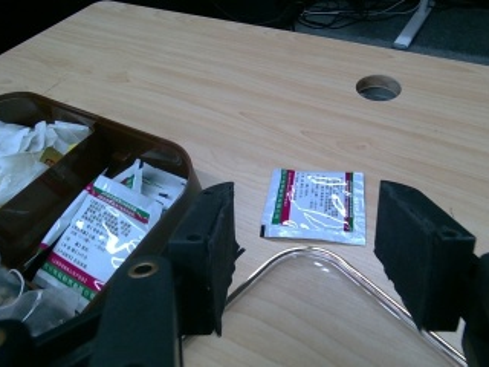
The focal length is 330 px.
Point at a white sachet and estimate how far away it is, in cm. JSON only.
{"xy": [315, 207], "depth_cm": 27.7}
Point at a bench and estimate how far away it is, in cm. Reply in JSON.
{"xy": [451, 146], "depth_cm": 31.2}
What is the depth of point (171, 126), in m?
0.36
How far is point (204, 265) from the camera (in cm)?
7.0
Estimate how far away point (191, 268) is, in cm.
7.0
